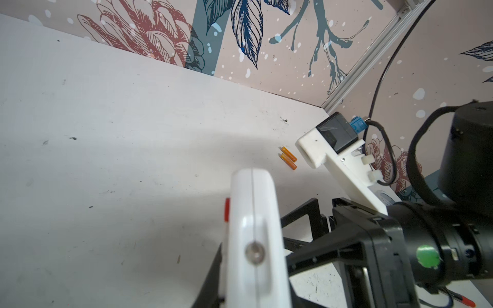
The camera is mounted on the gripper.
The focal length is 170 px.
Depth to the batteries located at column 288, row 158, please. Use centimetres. 40.9 centimeters
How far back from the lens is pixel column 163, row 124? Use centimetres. 30.0 centimeters
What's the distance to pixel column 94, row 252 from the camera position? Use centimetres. 16.2 centimeters
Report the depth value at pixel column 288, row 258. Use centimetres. 12.1 centimeters
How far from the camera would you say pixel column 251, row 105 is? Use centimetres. 49.4 centimeters
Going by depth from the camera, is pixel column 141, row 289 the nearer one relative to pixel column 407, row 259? No
